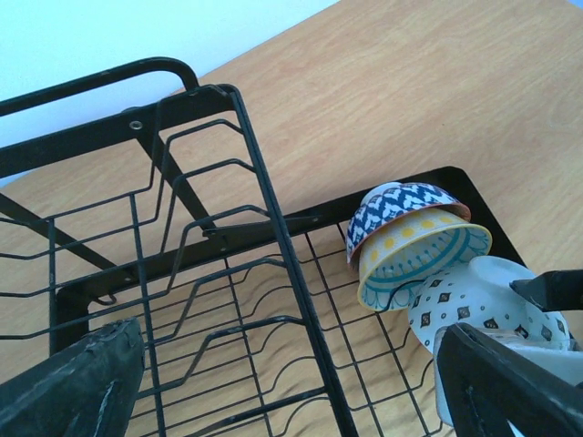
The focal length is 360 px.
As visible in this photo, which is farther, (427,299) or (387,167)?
(387,167)

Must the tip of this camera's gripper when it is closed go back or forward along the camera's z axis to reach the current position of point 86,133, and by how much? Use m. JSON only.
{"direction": "forward", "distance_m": 0.083}

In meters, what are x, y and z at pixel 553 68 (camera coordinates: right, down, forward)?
(0.366, -0.203, 0.488)

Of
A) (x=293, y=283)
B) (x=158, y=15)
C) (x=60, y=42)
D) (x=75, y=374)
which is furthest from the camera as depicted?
(x=158, y=15)

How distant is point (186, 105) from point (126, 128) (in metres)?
0.035

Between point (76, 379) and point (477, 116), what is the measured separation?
51.3cm

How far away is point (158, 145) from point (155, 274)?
0.649ft

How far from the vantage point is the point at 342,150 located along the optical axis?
0.453 metres

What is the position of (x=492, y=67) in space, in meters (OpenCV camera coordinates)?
(0.286, -0.208, 0.496)

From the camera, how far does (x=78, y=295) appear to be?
34.8cm

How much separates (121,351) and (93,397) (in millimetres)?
11

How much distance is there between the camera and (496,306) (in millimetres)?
244

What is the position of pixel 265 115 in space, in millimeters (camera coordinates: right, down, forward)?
(-32, -138, 488)

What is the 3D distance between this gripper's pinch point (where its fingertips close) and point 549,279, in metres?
0.159

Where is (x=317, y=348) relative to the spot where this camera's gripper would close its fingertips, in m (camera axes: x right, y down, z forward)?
(0.009, 0.011, 0.024)

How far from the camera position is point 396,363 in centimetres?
33.9

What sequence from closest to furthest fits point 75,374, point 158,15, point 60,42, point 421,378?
point 75,374 < point 421,378 < point 60,42 < point 158,15

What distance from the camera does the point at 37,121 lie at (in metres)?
0.455

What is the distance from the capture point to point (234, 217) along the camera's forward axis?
16.63 inches

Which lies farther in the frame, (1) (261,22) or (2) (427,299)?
(1) (261,22)

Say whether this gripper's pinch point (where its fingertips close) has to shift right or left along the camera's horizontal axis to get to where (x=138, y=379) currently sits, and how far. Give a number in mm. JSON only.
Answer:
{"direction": "left", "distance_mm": 40}

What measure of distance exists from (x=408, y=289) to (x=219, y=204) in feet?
0.765

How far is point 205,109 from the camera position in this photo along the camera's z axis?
17.9 centimetres

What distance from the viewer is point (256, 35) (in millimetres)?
542

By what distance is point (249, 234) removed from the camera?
0.348 m

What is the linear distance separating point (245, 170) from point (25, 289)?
287 millimetres

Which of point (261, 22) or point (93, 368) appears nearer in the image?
point (93, 368)
